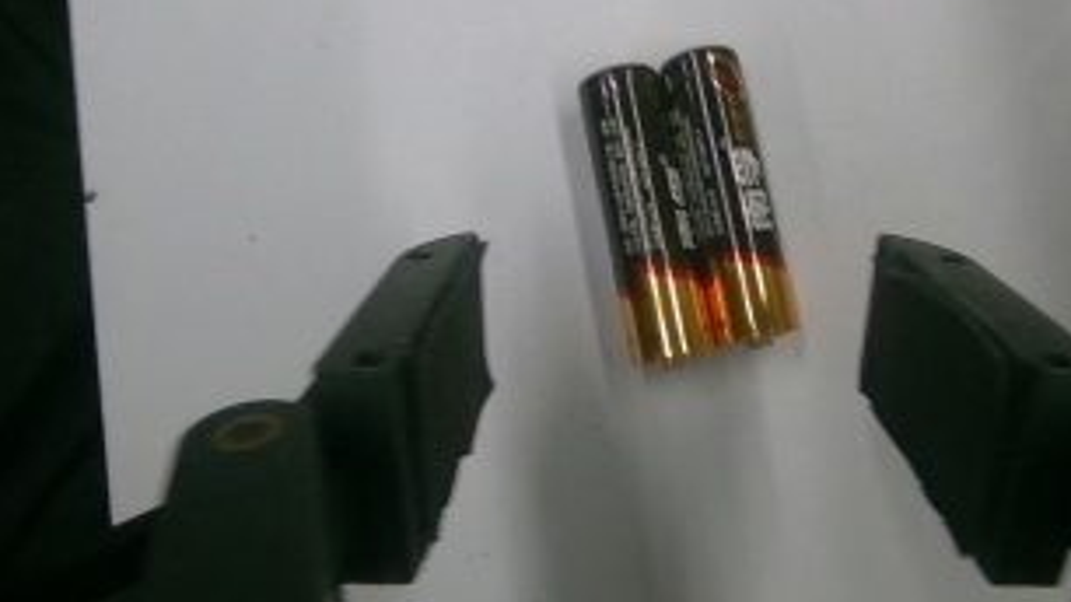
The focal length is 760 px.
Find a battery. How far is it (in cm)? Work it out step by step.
Location: (624, 96)
Edges: (618, 66), (675, 362)
Size in the image = sqrt((675 - 618)**2 + (362 - 66)**2) = 301 px
True size ~ 4.9 cm
Distance from the camera = focal length * true size / size in the image = 760 * 4.9 / 301 = 12.4 cm
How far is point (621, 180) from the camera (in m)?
0.12
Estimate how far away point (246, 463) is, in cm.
6.5
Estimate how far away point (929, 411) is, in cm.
8.4
